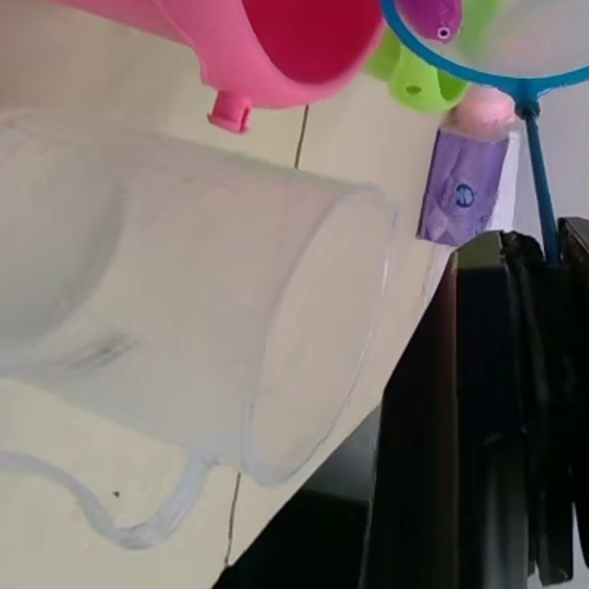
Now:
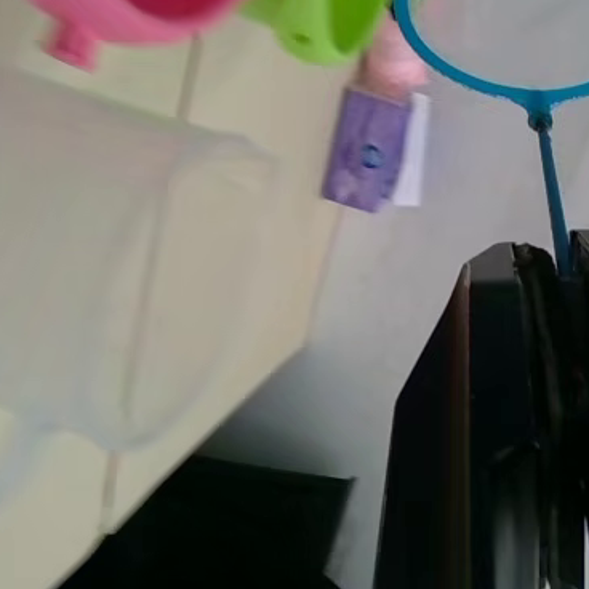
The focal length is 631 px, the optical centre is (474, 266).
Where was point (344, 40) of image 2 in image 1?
[451, 88]
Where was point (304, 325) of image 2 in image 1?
hidden
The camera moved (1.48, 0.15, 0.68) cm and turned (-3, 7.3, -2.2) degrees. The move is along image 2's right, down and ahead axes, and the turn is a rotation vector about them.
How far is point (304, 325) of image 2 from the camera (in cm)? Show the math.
Match in image 1: hidden, so can't triangulate
Estimated depth ≈ 81.9 cm
